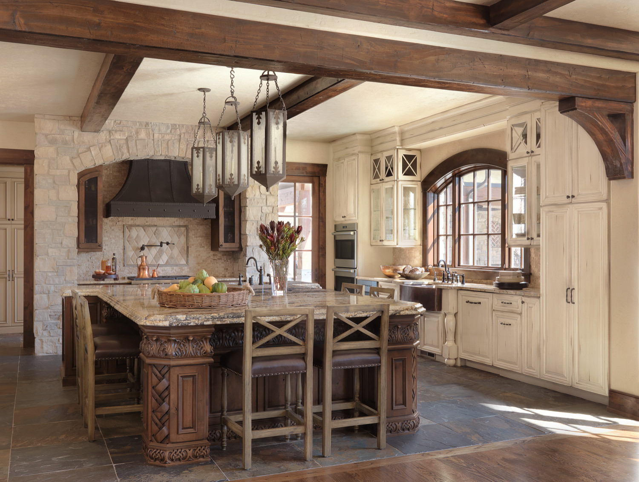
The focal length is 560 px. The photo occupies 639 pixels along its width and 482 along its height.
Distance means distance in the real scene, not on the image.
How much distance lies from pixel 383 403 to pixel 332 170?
221 inches

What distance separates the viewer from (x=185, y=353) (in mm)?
3252

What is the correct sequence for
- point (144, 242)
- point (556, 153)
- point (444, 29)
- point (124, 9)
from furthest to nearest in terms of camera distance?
point (144, 242), point (556, 153), point (444, 29), point (124, 9)

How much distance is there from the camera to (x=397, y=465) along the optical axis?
128 inches

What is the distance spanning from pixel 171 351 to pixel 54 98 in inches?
162

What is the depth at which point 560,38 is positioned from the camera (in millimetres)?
4027

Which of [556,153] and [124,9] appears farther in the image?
[556,153]

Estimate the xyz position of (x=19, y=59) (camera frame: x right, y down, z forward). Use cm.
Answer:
(-258, -156, 480)

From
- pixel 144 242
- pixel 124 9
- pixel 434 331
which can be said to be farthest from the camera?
pixel 144 242

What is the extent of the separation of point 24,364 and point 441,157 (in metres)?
5.55

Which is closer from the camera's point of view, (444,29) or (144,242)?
(444,29)

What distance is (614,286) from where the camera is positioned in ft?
14.5

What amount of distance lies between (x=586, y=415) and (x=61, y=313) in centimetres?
544

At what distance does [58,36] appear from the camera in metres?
2.91

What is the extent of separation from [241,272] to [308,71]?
16.1 ft

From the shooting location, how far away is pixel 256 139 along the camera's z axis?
3.84 m

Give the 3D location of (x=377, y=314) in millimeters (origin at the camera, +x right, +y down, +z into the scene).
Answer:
(355, 447, 3418)

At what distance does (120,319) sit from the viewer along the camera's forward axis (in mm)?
4957

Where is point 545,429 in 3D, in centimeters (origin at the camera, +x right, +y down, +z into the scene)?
(158, 132, 392)

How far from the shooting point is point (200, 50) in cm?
319

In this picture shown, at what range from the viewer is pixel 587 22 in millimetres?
4109

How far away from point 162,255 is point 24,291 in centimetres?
182

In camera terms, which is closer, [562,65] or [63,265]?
[562,65]
